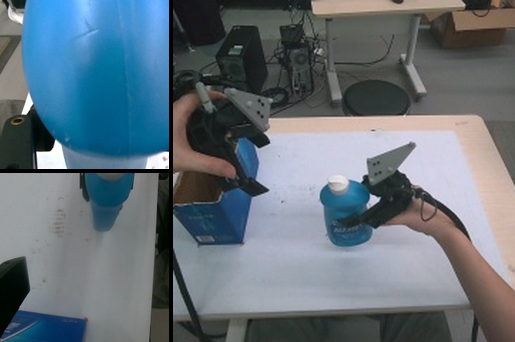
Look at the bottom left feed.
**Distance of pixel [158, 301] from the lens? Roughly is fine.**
451 mm

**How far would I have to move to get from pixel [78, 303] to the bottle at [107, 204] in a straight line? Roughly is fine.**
249 mm

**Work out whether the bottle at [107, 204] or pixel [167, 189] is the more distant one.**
pixel [167, 189]

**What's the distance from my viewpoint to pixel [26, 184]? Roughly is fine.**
405 mm

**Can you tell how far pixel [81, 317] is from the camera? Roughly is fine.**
358 mm

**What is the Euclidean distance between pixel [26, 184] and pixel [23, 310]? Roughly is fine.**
326 mm

